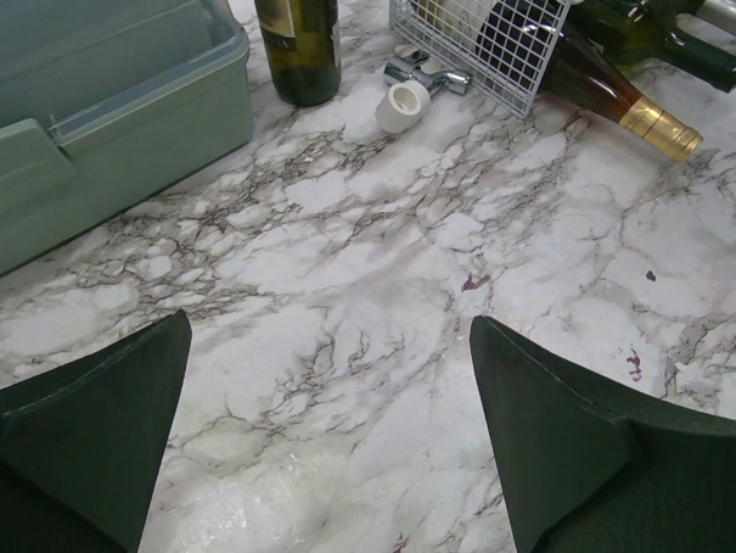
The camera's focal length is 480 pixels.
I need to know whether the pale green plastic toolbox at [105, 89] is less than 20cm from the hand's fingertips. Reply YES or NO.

NO

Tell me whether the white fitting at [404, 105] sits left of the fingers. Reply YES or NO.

NO

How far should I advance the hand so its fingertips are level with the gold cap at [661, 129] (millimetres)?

The fingertips would draw even with the gold cap at [661, 129] after a forward move of 275mm.

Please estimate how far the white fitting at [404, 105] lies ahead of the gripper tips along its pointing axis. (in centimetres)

Along the gripper's pointing direction, the white fitting at [404, 105] lies ahead of the fingertips by 32cm.

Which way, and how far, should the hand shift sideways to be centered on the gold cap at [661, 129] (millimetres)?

Seen from the wrist camera, the gold cap at [661, 129] is offset from the fingertips by 278mm right.

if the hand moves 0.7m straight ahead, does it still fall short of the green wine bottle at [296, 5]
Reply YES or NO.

NO

